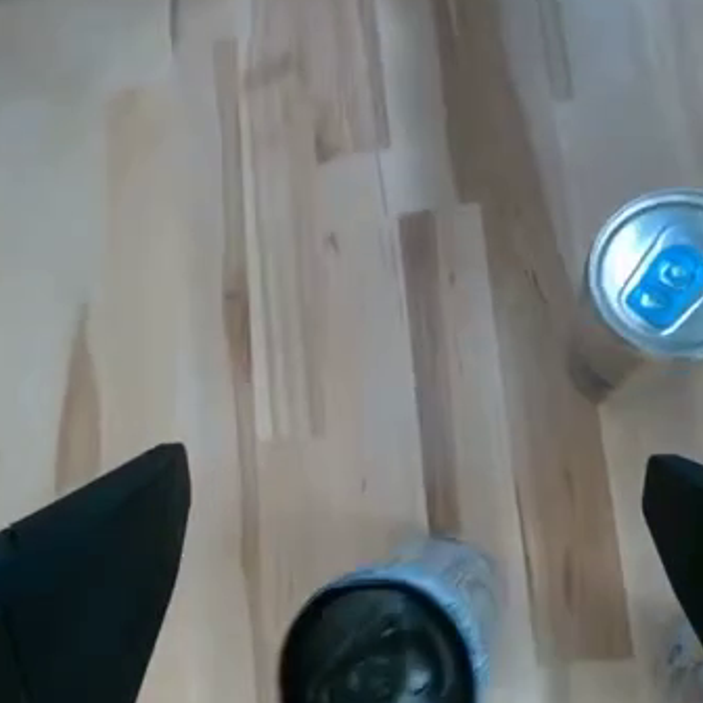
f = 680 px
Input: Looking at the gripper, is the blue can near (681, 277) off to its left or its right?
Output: right
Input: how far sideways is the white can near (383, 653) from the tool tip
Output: 0.6 centimetres left
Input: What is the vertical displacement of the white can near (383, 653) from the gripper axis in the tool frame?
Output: 7.8 centimetres down
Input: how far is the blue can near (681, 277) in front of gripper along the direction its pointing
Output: 10.0 centimetres
